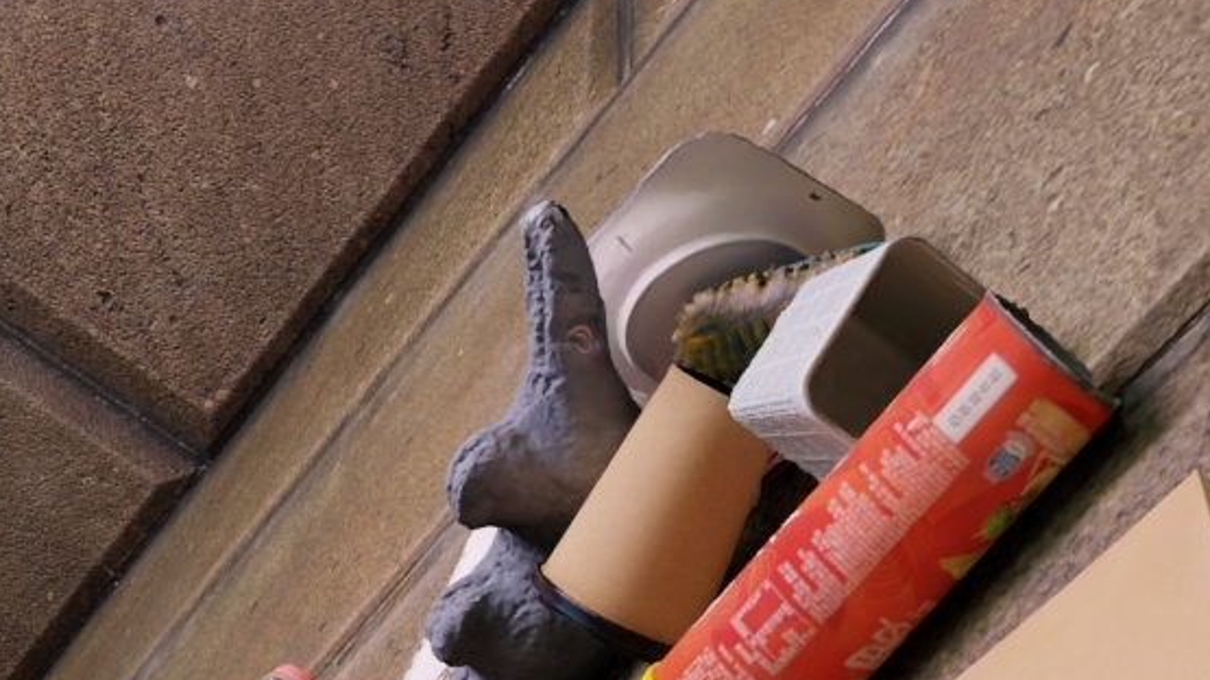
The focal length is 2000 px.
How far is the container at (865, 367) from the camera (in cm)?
88.3
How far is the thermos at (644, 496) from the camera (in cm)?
96.5
